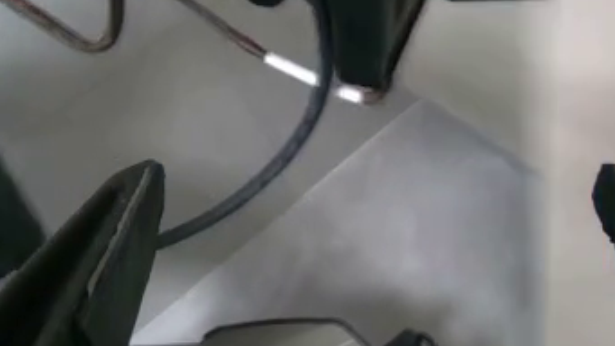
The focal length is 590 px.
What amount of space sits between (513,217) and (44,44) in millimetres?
631

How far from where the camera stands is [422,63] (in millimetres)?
823

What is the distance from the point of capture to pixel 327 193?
0.971 meters

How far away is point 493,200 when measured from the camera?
838 mm

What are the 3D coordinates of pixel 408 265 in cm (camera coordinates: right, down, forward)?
(14.8, 13.5, 84.7)

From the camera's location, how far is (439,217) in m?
0.864

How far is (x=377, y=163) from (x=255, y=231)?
0.757 ft

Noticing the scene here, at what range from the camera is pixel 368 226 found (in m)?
0.907

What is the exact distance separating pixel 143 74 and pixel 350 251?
1.299 ft

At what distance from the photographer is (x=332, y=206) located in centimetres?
95.4

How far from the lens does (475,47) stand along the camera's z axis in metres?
0.693

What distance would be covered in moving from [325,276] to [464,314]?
0.223 metres

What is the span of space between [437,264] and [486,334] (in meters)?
0.122

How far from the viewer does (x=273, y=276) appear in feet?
3.088

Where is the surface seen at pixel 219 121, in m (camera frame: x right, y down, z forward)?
(-0.120, -0.071, 0.825)

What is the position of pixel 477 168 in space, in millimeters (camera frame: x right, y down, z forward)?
(257, -7, 875)

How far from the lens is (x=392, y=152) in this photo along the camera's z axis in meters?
0.959
